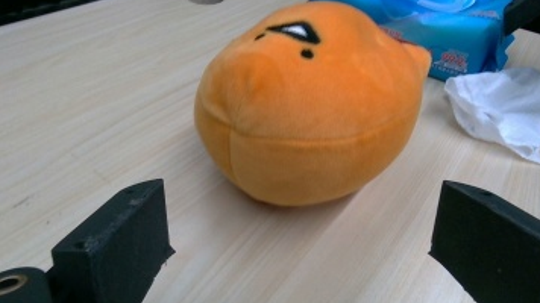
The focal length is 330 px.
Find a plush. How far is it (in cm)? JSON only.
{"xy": [310, 88], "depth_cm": 14.3}
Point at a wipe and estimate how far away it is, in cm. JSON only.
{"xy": [508, 106], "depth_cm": 29.3}
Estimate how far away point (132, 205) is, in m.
0.079
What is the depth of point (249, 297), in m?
0.173
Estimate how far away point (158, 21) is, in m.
0.394
